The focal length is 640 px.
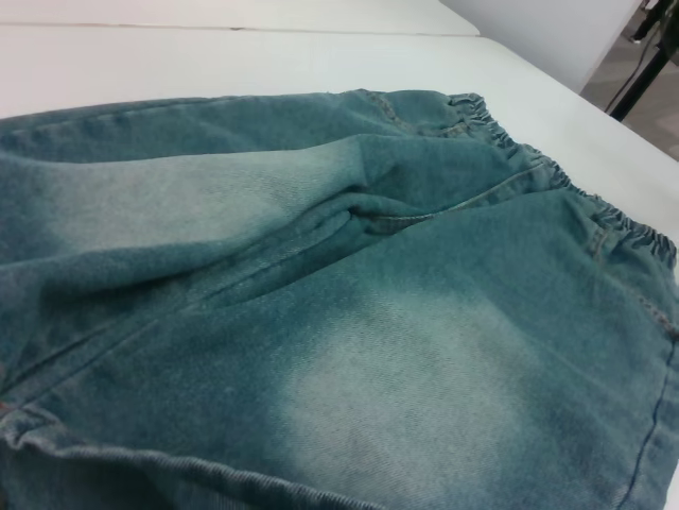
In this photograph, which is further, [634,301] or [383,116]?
[383,116]

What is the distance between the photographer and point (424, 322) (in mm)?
332

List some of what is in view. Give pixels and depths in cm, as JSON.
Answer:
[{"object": "shorts", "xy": [371, 320], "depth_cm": 31.3}, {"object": "dark stand leg", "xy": [639, 86], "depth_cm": 159.6}]

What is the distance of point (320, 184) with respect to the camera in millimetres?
351

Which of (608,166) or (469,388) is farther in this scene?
(608,166)

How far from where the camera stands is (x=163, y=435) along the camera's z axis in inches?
8.87

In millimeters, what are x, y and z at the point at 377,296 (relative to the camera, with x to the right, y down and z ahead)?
(22, 19, 325)

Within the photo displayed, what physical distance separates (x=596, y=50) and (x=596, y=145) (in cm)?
23.8

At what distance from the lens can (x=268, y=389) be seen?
259 mm

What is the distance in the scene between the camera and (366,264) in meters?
0.333

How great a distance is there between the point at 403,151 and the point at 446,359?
5.72 inches

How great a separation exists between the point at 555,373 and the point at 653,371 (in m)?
0.081

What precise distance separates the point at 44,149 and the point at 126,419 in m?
0.172

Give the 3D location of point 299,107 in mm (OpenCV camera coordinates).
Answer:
(-23, -107, 457)

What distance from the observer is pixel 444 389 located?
0.304 metres

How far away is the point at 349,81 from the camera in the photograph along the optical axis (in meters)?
0.572

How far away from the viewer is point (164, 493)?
211 mm

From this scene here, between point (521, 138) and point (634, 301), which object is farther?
point (521, 138)
